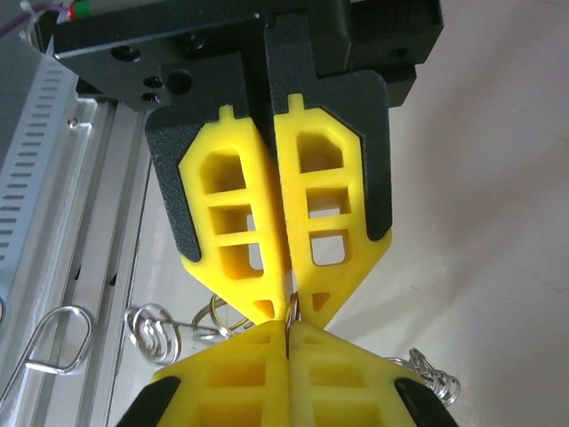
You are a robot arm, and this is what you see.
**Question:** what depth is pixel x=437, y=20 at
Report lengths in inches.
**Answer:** 3.7

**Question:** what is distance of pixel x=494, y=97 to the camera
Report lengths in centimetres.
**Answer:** 36.5

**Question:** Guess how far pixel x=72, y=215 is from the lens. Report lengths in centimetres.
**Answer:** 29.5

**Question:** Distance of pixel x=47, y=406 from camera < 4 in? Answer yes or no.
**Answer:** No.

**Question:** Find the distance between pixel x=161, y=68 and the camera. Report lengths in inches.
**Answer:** 3.5

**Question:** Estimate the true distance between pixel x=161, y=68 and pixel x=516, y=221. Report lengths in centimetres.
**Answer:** 32.8

